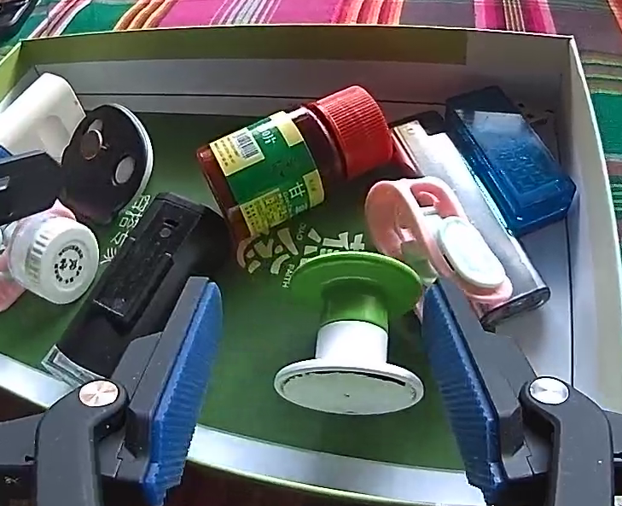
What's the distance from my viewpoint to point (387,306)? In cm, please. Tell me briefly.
It's 13 cm away.
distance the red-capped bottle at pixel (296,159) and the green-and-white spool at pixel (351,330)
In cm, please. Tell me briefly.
Looks like 6 cm.
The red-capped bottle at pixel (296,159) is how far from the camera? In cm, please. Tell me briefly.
15 cm from the camera.
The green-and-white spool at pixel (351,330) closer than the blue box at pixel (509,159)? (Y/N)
Y
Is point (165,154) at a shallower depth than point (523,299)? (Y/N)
N
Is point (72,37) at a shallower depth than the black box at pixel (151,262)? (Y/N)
N
